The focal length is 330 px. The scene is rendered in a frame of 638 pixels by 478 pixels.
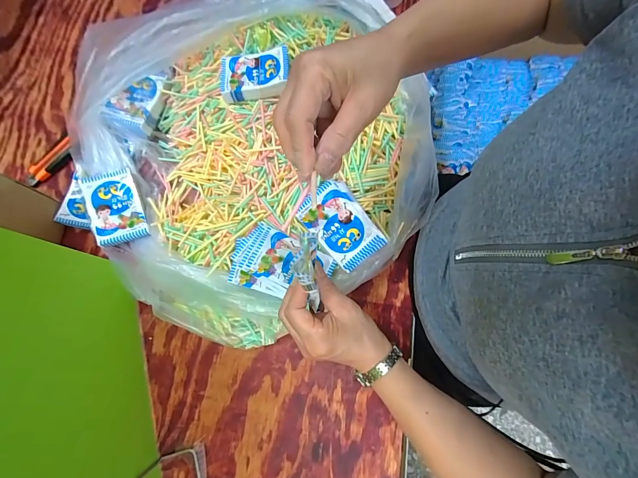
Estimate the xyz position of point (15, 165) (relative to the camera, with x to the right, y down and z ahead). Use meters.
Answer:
(-0.530, -0.129, 0.568)

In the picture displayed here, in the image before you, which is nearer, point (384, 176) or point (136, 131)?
point (384, 176)

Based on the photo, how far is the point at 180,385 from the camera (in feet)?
1.524

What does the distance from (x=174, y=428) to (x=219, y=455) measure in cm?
7.3

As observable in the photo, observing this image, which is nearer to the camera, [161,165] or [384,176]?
[384,176]

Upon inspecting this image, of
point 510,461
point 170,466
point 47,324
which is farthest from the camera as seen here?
point 47,324

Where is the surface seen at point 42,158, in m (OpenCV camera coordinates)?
(-0.475, -0.138, 0.559)

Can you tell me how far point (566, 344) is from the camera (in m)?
0.192

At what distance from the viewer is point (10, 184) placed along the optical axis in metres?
0.446

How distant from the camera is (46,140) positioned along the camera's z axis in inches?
22.57

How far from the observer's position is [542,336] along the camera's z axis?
0.201 metres

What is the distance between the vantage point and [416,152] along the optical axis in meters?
0.465

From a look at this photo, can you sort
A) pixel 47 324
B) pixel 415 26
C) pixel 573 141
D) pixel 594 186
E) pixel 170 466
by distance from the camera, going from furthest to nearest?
pixel 47 324
pixel 170 466
pixel 415 26
pixel 573 141
pixel 594 186

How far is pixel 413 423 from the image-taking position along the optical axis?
0.309 metres

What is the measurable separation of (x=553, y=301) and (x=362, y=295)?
0.987 feet

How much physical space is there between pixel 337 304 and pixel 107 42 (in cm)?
52.3

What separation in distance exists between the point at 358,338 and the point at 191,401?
0.289 m

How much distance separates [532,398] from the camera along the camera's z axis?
207mm

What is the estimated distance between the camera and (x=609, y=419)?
172 mm

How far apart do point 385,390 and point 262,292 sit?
0.196m

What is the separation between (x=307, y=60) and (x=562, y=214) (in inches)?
7.48

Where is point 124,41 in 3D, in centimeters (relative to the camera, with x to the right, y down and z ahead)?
(-29.1, -29.7, 48.8)

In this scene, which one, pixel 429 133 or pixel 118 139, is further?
pixel 118 139
